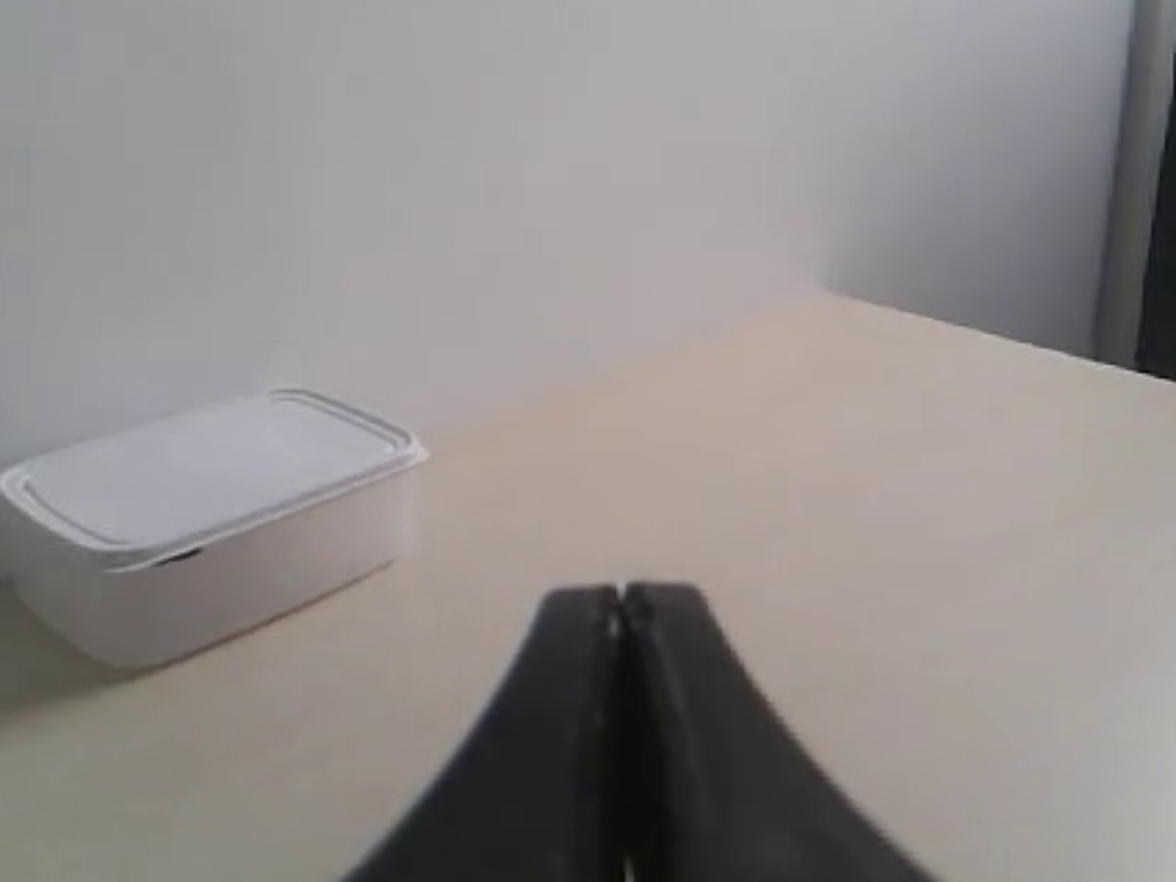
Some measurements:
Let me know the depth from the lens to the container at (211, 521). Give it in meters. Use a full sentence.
The distance between the lens and the container at (211, 521) is 0.623 m.
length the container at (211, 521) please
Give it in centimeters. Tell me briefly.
Physically, the container at (211, 521) is about 19.6 cm in length.
